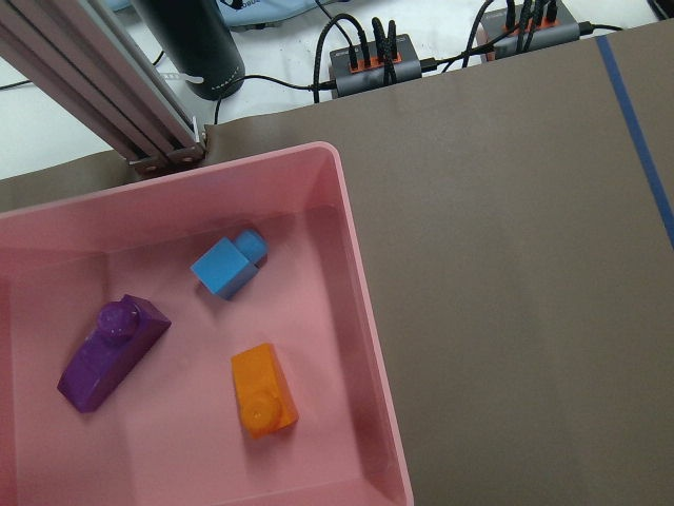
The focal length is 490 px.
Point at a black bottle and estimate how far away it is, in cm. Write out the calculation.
Pixel: (191, 31)
Edges: (168, 56), (222, 19)
Apparent span = √((222 − 168)² + (56 − 19)²) = 65 px
True span ≈ 6.9 cm
Distance = focal length × true span / apparent span = 490 × 6.9 / 65 = 52.0 cm
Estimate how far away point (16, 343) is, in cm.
42.3
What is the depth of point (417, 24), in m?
0.58
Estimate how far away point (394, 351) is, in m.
0.39
